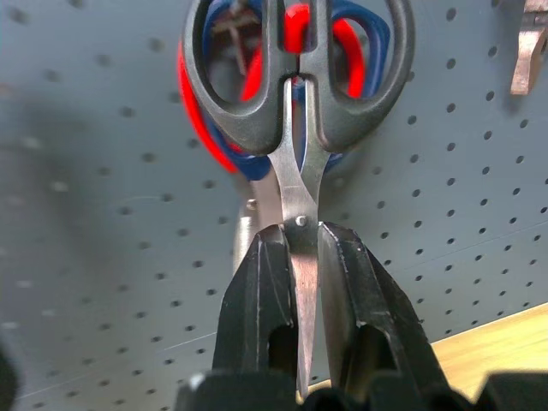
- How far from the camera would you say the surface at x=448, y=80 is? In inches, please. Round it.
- about 7 in
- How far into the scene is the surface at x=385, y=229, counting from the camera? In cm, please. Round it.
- about 23 cm
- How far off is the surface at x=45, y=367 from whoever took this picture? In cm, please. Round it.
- about 23 cm
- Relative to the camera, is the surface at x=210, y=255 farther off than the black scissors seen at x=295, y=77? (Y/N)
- Y
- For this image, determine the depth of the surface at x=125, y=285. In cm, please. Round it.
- about 21 cm
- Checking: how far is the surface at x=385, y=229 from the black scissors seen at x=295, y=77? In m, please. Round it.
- about 0.16 m
